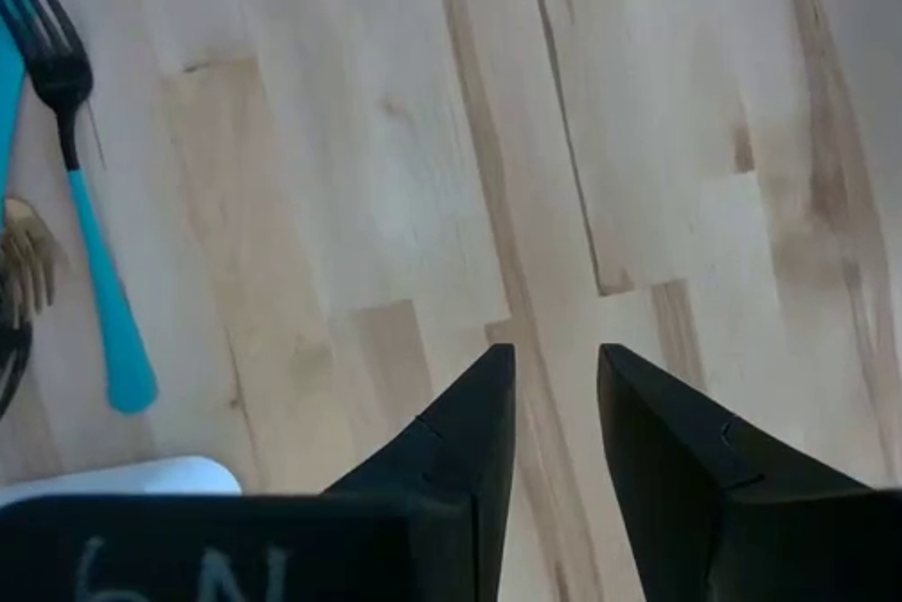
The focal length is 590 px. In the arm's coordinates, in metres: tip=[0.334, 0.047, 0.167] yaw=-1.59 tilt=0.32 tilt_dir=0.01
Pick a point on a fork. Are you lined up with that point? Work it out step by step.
Fork: pixel (36, 18)
Where the gripper would land: (539, 300)
Error right in the image ≈ -0.223 m
Error up in the image ≈ 0.126 m
Image right, in the arm's axes = (cos(yaw), sin(yaw)) = (cos(-1.59), sin(-1.59)) = (-0.019, -1.000)
Image up, in the arm's axes = (-sin(yaw), cos(yaw)) = (1.000, -0.019)
Move = error right × image right + error up × image up = -0.223 × (-0.019, -1.000) + 0.126 × (1.000, -0.019) = (0.130, 0.221) m
Target = tip + move = (0.334, 0.047) + (0.130, 0.221) = (0.464, 0.268) m
Distance to move = √(0.130² + 0.221²) = 0.256 m
Lined up (within 0.02 m)? 0.256 ≥ 0.02, so no
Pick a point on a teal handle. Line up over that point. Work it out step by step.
Teal handle: pixel (132, 385)
Where the gripper would land: (539, 300)
Error right in the image ≈ -0.190 m
Error up in the image ≈ -0.040 m
Image right, in the arm's axes = (cos(yaw), sin(yaw)) = (cos(-1.59), sin(-1.59)) = (-0.019, -1.000)
Image up, in the arm's axes = (-sin(yaw), cos(yaw)) = (1.000, -0.019)
Move = error right × image right + error up × image up = -0.190 × (-0.019, -1.000) + (-0.040) × (1.000, -0.019) = (-0.036, 0.191) m
Target = tip + move = (0.334, 0.047) + (-0.036, 0.191) = (0.298, 0.238) m
Distance to move = √((-0.036)² + 0.191²) = 0.194 m
Lined up before the move (within 0.02 m)? 0.194 ≥ 0.02, so no
